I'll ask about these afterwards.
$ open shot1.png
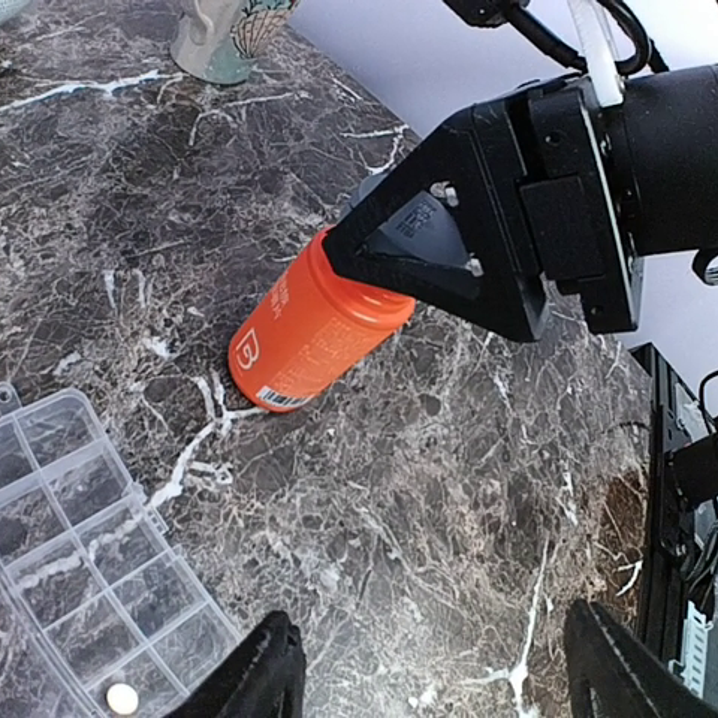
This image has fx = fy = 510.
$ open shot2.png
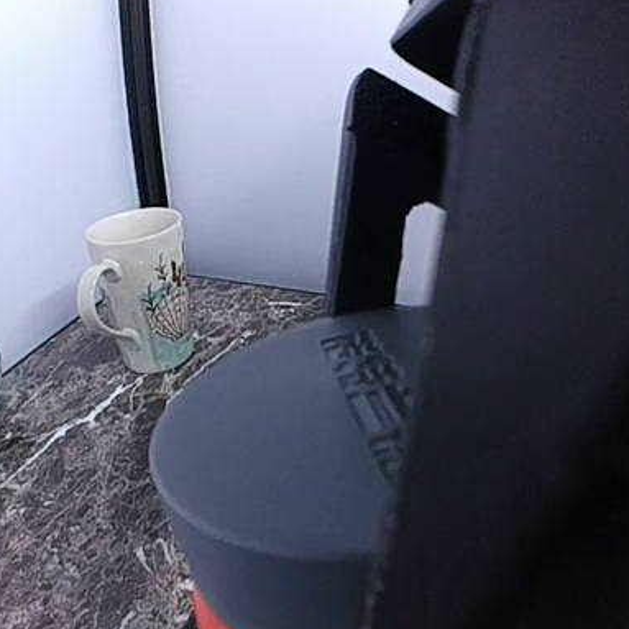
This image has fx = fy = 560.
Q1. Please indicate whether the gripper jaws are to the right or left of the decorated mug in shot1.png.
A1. right

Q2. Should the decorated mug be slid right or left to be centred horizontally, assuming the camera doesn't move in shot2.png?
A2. right

